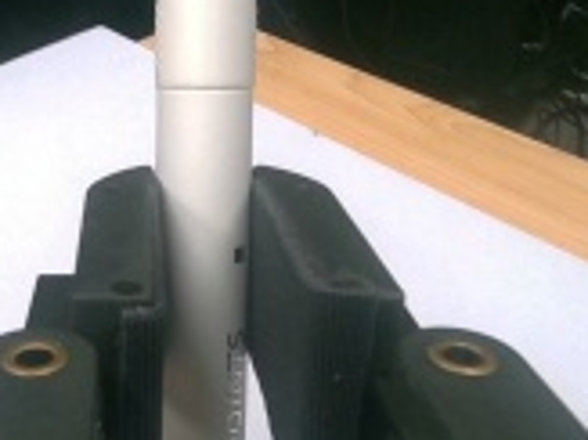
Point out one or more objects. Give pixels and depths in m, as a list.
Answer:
- white pen (207, 167): 0.086 m

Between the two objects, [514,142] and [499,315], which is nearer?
[499,315]

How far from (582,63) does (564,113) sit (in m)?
0.182

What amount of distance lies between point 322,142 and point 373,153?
1.59 inches

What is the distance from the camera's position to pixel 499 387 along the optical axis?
0.068 m

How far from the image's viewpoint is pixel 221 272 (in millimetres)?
92

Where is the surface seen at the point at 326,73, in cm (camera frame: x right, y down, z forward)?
(1.9, -9.7, 53.2)

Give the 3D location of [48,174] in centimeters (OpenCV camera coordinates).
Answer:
(-12.9, -2.4, 39.8)

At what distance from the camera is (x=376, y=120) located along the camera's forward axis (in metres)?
0.485

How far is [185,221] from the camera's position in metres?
0.088

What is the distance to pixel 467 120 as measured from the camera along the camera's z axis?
48.8cm

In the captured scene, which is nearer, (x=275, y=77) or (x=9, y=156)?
(x=9, y=156)

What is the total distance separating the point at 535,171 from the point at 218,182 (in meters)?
0.385

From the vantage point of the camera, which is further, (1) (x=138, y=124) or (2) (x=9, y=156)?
(1) (x=138, y=124)

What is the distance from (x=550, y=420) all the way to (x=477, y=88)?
1708mm

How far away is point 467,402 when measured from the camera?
0.215 ft

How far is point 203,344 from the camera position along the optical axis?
0.311 feet

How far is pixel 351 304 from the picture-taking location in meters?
0.072
